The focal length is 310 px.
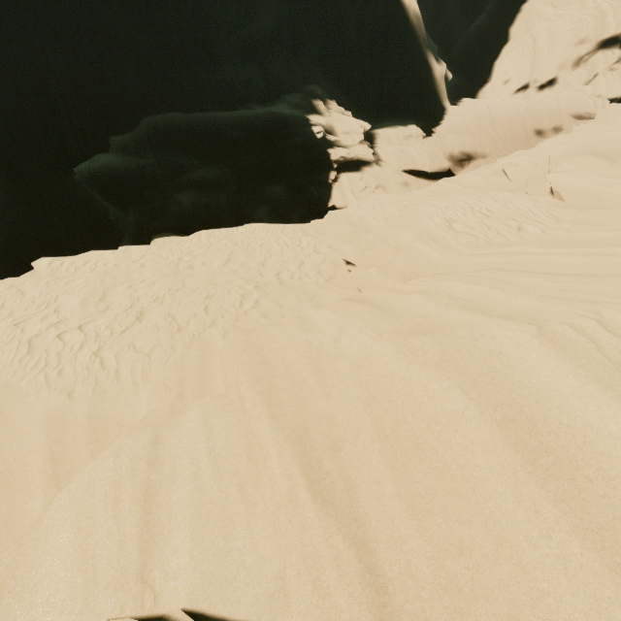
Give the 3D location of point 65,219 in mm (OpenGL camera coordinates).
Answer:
(-14733, 5456, -18672)

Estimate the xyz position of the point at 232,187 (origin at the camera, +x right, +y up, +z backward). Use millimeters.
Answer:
(-4638, 7289, -18438)

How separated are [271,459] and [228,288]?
6.13 m

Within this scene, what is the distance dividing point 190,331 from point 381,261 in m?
4.65

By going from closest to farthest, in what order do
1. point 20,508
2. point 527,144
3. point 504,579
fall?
1. point 504,579
2. point 20,508
3. point 527,144

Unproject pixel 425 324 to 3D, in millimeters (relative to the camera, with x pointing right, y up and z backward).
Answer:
(1269, -155, -3426)

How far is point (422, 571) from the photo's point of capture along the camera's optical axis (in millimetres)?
2176

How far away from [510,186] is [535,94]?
26569mm

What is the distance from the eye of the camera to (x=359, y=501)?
8.27 feet

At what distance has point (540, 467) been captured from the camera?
7.29 feet

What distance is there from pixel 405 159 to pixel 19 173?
2407 cm

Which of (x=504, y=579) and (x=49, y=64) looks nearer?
(x=504, y=579)

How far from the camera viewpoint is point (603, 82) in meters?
26.9

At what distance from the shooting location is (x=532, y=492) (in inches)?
85.6

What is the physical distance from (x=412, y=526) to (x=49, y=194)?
80.1 ft

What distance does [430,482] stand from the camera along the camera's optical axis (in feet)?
7.94

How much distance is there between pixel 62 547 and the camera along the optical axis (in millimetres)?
2799

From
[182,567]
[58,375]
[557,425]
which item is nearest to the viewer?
[557,425]

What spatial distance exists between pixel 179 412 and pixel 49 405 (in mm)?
3370

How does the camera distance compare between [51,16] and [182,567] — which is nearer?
[182,567]

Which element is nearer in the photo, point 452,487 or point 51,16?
point 452,487

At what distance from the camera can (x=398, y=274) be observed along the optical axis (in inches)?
266

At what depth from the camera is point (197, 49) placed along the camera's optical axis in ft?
65.6
